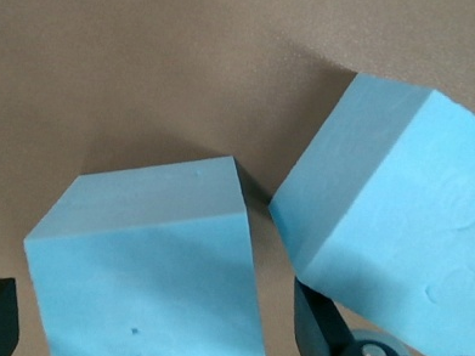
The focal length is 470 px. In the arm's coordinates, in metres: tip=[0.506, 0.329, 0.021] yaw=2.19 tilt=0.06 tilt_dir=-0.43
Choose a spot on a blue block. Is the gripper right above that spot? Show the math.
Blue block: pixel (148, 287)
Spot straight below the gripper: (155, 284)
Gap right in the image ≈ 0.003 m
Gap up in the image ≈ 0.019 m
Image right, in the arm's axes = (cos(yaw), sin(yaw)) = (cos(2.19), sin(2.19)) = (-0.580, 0.814)
Image up, in the arm's axes = (-sin(yaw), cos(yaw)) = (-0.814, -0.580)
Move = gap right × image right + gap up × image up = 0.003 × (-0.580, 0.814) + 0.019 × (-0.814, -0.580) = (-0.017, -0.009) m
Target = tip + move = (0.506, 0.329) + (-0.017, -0.009) = (0.489, 0.320) m
Length of the move = √((-0.017)² + (-0.009)²) = 0.019 m
Lined up (within 0.02 m)? 0.019 < 0.02, so yes
